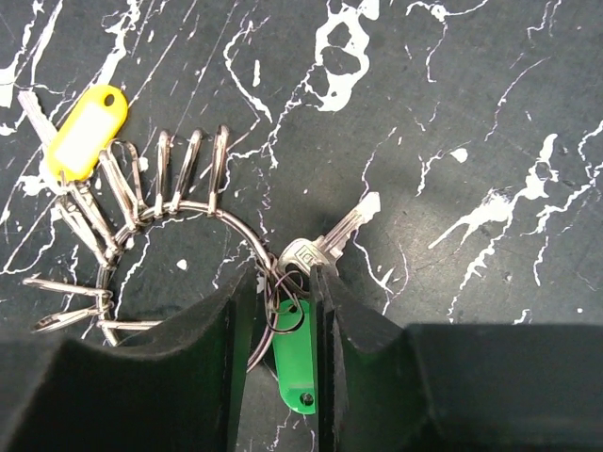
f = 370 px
To reach the horizontal middle of the picture, the yellow-headed key at (99, 113) must slide right.
direction to move the yellow-headed key at (99, 113) to reach the silver key at (304, 253), left or right: right
